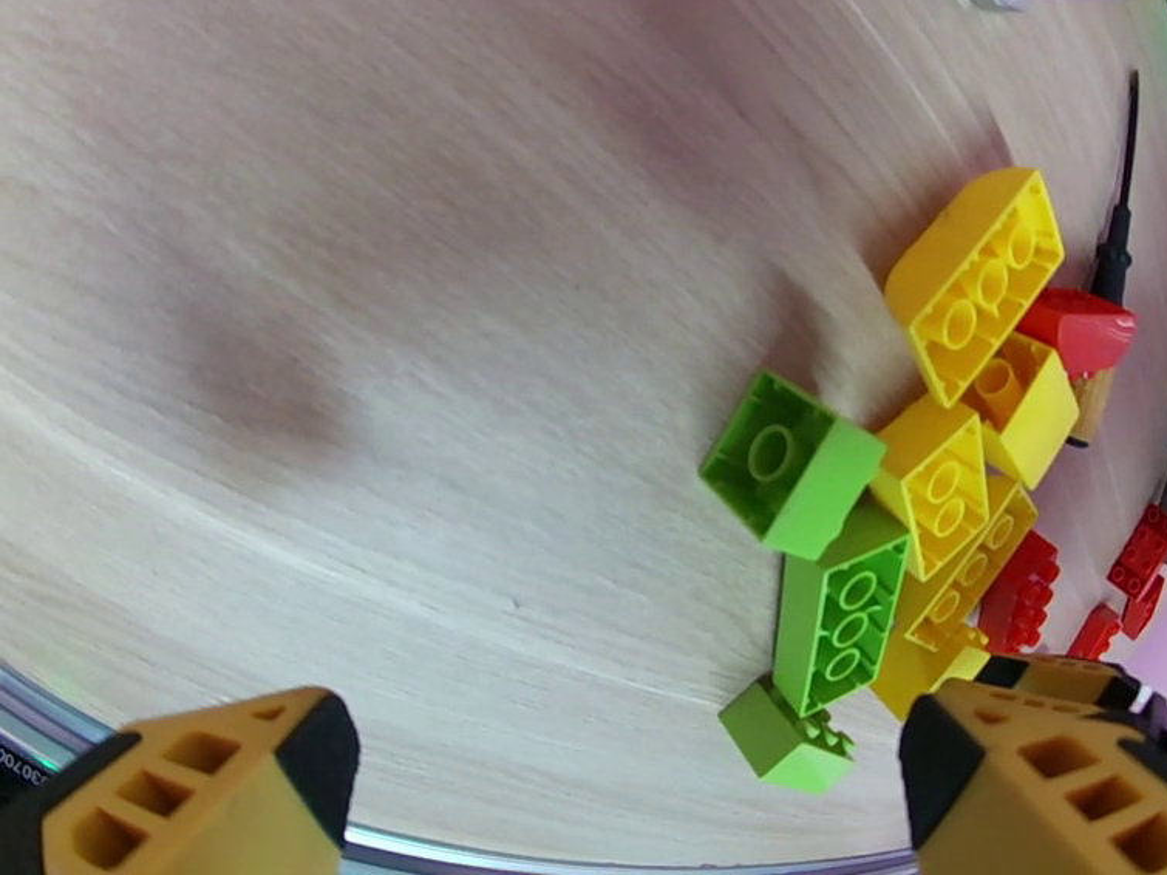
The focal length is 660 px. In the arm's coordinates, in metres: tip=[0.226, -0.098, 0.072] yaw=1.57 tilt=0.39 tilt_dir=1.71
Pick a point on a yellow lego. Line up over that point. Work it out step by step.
Yellow lego: pixel (963, 285)
Where the gripper would land: (521, 517)
Gap right in the image ≈ 0.109 m
Gap up in the image ≈ 0.053 m
Image right, in the arm's axes = (cos(yaw), sin(yaw)) = (cos(1.57), sin(1.57)) = (0.001, 1.000)
Image up, in the arm's axes = (-sin(yaw), cos(yaw)) = (-1.000, 0.001)
Move = gap right × image right + gap up × image up = 0.109 × (0.001, 1.000) + 0.053 × (-1.000, 0.001) = (-0.053, 0.109) m
New position = tip + move = (0.226, -0.098) + (-0.053, 0.109) = (0.173, 0.011) m
Distance to move = √((-0.053)² + 0.109²) = 0.121 m
Lined up before moving (within 0.02 m)? 0.121 ≥ 0.02, so no
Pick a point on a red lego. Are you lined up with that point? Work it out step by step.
Red lego: pixel (1152, 540)
Where the gripper would land: (521, 517)
Gap right in the image ≈ 0.401 m
Gap up in the image ≈ -0.120 m
Image right, in the arm's axes = (cos(yaw), sin(yaw)) = (cos(1.57), sin(1.57)) = (0.001, 1.000)
Image up, in the arm's axes = (-sin(yaw), cos(yaw)) = (-1.000, 0.001)
Move = gap right × image right + gap up × image up = 0.401 × (0.001, 1.000) + (-0.120) × (-1.000, 0.001) = (0.120, 0.401) m
New position = tip + move = (0.226, -0.098) + (0.120, 0.401) = (0.346, 0.303) m
Distance to move = √(0.120² + 0.401²) = 0.419 m
Lined up (within 0.02 m)? 0.419 ≥ 0.02, so no
